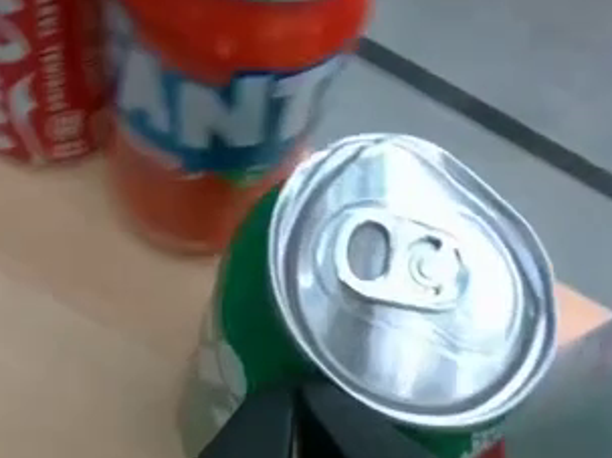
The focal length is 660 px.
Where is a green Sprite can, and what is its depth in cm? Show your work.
Position in the image: (382, 291)
Edges: (216, 289), (555, 310)
Size in pixels = sqrt((555 - 216)**2 + (310 - 289)**2) = 340 px
True size ~ 6.1 cm
Distance = focal length * true size / size in pixels = 660 * 6.1 / 340 = 11.8 cm
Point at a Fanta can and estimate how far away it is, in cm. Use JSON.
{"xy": [235, 13], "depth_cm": 13.7}
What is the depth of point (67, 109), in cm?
21.1
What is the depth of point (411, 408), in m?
0.10
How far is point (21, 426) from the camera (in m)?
0.21
